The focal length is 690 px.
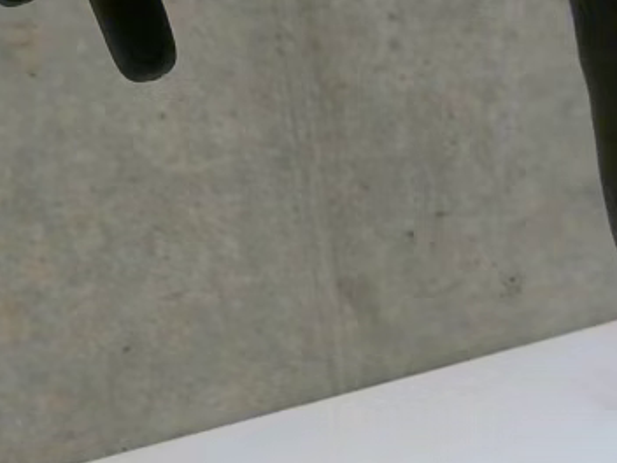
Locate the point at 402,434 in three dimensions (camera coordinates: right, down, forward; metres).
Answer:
(0.087, 0.186, 0.659)

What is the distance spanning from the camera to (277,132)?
0.685 meters

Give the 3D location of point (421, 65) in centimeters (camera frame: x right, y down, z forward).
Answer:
(11.9, -17.5, 71.2)

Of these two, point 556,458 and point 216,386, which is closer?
point 556,458

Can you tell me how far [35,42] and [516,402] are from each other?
22.20 inches

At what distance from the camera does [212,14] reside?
649 millimetres

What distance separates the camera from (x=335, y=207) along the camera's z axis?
2.341 ft

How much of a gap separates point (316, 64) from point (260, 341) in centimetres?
28.7

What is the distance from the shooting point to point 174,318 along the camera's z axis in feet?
2.260

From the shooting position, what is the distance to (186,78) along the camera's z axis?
2.141 feet

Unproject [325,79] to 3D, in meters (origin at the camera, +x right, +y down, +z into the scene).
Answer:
(0.017, -0.154, 0.688)

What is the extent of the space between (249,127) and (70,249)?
0.207m

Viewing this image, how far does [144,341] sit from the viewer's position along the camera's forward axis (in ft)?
2.247

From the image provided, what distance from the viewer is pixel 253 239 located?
69.6 centimetres

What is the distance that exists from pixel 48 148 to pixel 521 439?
1.638ft

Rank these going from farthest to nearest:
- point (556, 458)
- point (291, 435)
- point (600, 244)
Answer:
point (600, 244) → point (291, 435) → point (556, 458)

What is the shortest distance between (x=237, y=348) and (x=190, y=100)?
0.253m

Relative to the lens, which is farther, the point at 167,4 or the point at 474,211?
the point at 474,211

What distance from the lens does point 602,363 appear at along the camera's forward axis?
72.6 centimetres

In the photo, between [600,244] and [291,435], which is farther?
[600,244]

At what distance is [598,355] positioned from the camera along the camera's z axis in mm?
744

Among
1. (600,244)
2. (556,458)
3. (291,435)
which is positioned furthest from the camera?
(600,244)

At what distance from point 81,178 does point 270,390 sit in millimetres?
288
